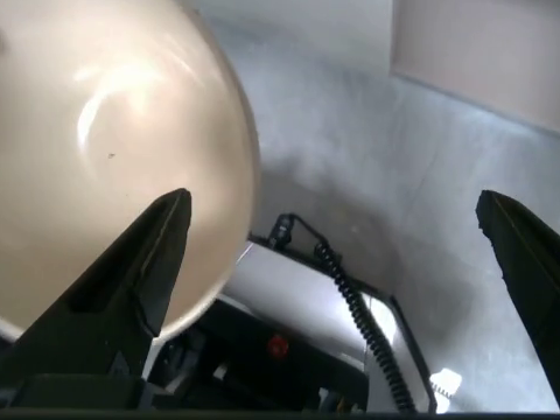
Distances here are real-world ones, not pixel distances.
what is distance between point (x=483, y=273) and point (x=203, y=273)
0.643 m
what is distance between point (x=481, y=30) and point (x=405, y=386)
0.505 m
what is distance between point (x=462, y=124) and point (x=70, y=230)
0.667 m
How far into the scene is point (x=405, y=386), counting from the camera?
0.468 m
